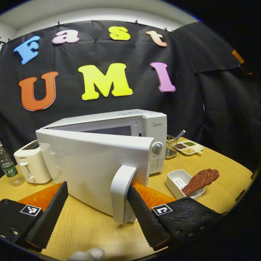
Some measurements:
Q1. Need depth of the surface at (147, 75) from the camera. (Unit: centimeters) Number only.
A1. 76.9

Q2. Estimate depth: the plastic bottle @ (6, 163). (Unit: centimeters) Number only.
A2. 21.3

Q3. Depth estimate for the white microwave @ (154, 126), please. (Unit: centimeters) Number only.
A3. 33.7

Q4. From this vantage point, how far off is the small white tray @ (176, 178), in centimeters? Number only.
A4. 35.7

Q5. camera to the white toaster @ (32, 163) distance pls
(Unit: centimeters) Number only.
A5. 27.5

